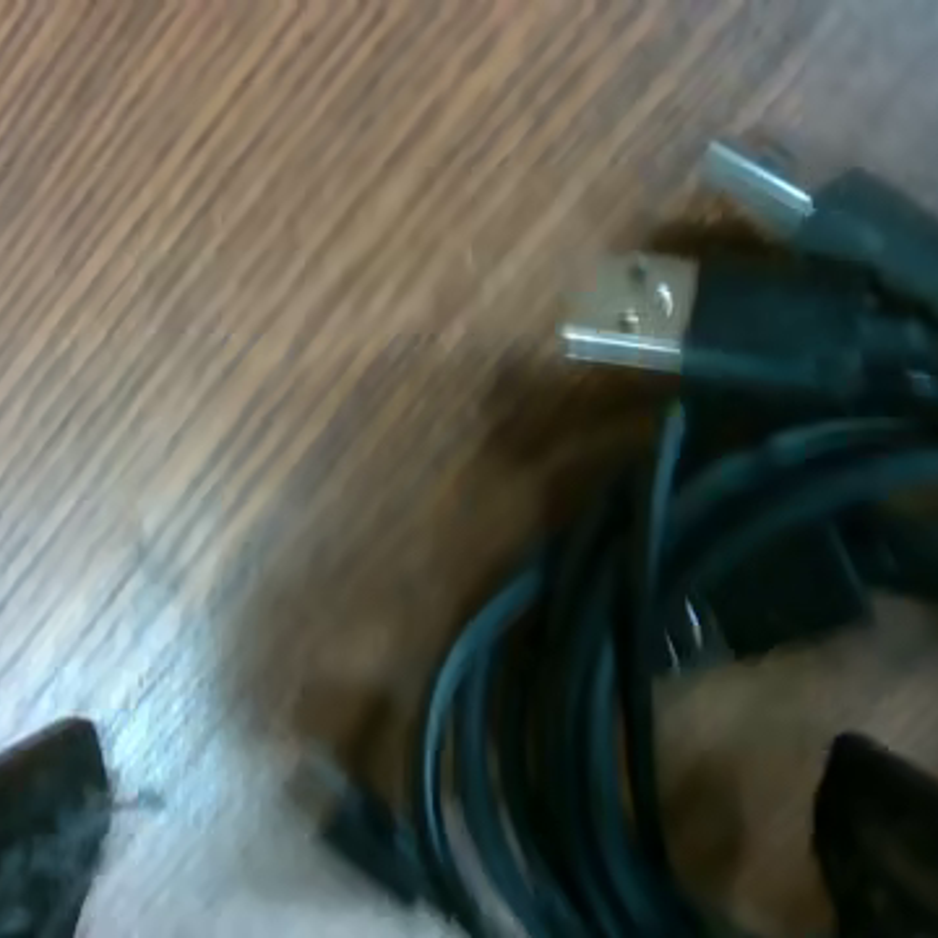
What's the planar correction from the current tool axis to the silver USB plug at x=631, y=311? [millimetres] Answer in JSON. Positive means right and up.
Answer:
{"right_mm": 21, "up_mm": 43}
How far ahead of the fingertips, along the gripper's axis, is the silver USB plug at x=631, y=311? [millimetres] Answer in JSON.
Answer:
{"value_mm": 35}
